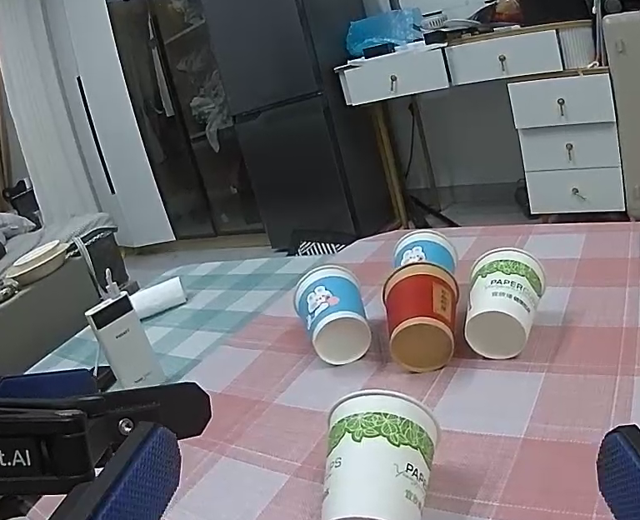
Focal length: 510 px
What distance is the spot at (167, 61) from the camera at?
about 2.53 metres
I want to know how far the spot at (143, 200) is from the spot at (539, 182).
about 2.29 metres
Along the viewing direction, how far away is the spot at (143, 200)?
about 3.02 metres
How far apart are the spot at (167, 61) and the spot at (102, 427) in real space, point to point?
about 2.75 metres
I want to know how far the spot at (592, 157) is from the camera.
about 1.53 metres
